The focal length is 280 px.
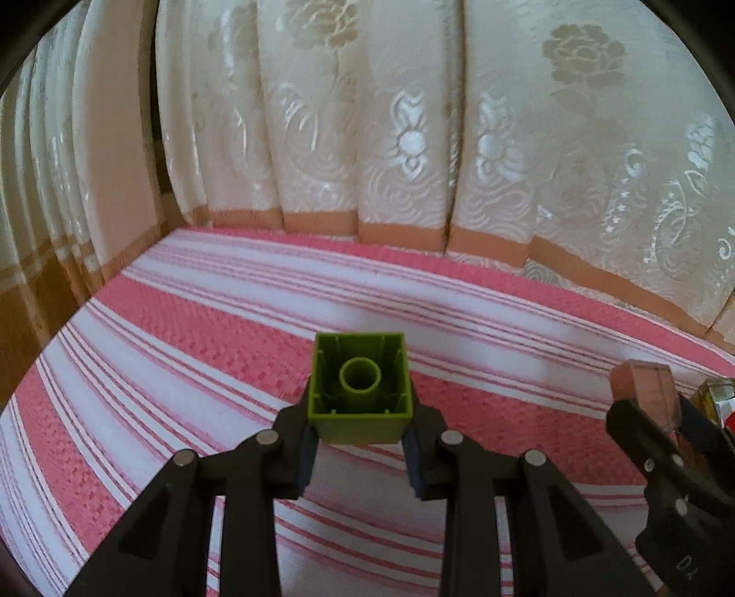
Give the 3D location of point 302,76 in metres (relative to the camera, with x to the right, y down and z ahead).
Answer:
(-0.056, -0.232, 0.196)

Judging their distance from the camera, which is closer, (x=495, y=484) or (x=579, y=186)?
(x=495, y=484)

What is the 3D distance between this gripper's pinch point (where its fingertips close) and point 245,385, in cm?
8.2

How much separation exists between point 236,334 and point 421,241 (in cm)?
20.2

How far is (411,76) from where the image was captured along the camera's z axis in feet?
0.551

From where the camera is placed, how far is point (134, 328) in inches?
7.87

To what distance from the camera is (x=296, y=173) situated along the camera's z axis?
0.275m

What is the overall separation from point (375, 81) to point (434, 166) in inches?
3.78

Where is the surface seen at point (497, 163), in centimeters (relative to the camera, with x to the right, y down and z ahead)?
(12.1, -13.2, 20.0)

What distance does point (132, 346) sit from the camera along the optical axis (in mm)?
183

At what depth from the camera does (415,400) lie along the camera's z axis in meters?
0.097

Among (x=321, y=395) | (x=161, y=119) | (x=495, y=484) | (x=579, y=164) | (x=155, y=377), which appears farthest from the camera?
(x=161, y=119)

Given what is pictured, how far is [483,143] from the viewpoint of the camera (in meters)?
0.190

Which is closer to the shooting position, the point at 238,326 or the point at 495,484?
the point at 495,484

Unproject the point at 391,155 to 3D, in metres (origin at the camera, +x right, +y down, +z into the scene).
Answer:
(0.029, -0.147, 0.231)

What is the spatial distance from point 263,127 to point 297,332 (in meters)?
0.225

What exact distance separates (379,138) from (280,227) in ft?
0.548

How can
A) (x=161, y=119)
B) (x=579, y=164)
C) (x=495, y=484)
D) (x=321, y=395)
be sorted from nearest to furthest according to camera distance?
1. (x=495, y=484)
2. (x=321, y=395)
3. (x=579, y=164)
4. (x=161, y=119)

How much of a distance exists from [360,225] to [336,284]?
8.6 centimetres

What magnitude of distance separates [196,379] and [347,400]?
135mm

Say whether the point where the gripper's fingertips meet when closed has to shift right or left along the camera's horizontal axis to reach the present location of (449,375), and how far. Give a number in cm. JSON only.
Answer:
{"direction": "right", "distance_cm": 6.0}

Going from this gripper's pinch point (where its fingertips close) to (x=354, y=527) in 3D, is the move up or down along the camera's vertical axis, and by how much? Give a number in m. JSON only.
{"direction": "down", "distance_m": 0.067}

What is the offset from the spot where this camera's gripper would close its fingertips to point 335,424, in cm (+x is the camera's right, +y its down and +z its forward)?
(-0.7, -0.1, -4.8)

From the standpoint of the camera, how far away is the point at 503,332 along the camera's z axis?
0.679 feet

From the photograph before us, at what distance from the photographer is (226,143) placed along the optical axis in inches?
10.04

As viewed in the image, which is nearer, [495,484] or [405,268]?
[495,484]

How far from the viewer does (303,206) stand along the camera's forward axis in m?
0.301
